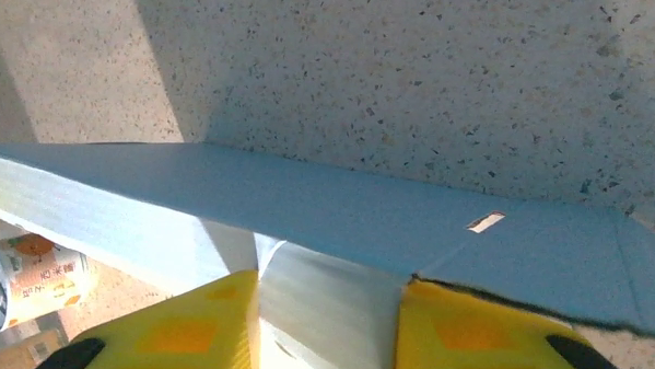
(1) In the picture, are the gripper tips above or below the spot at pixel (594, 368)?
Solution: In the picture, the gripper tips are above the spot at pixel (594, 368).
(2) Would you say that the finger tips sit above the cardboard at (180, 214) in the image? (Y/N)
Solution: N.
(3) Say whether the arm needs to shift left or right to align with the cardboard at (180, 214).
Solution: The answer is left.
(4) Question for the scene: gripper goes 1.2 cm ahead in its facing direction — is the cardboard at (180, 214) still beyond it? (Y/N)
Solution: Y
